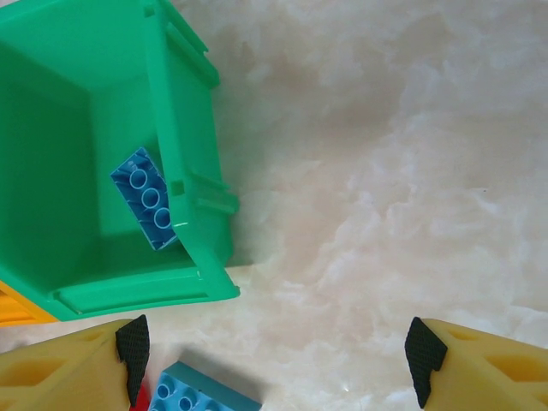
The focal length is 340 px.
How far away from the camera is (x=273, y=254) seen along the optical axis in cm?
21.6

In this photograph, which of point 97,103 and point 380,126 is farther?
point 97,103

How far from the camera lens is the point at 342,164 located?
21.0cm

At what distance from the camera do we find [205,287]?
7.19 inches

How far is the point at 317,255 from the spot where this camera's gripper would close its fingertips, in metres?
0.118

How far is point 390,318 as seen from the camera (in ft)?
0.637

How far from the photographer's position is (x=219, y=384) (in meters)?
0.215

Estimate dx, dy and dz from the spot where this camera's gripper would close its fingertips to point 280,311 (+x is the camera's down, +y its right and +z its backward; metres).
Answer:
(0.029, 0.003, -0.118)

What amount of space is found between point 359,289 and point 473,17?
0.175m

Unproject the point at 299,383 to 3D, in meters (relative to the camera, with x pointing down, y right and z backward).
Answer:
(0.106, 0.015, -0.204)

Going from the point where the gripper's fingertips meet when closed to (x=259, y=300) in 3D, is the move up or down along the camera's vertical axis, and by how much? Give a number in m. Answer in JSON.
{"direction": "down", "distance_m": 0.023}

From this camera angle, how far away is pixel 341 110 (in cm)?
21.3

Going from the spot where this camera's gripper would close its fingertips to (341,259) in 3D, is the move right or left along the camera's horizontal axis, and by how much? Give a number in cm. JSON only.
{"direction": "right", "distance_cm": 4.0}

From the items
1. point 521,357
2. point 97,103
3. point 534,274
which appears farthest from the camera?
point 97,103

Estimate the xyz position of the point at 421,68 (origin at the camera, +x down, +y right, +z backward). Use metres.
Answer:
(-0.086, 0.089, -0.203)

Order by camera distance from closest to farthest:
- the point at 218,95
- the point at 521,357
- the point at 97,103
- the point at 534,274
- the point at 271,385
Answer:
the point at 521,357
the point at 534,274
the point at 271,385
the point at 218,95
the point at 97,103

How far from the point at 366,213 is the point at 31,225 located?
198 mm

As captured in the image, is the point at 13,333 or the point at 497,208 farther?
the point at 13,333

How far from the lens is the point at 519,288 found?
7.05 inches

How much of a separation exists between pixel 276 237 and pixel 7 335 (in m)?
0.235

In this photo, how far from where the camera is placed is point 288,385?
205mm

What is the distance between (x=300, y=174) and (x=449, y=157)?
0.287ft

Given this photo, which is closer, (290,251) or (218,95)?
(290,251)

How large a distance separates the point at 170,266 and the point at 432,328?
144 mm

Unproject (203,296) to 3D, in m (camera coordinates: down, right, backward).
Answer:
(0.049, -0.039, -0.188)

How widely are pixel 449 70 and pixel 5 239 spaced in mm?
269

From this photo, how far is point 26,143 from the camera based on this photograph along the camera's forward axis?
202 mm
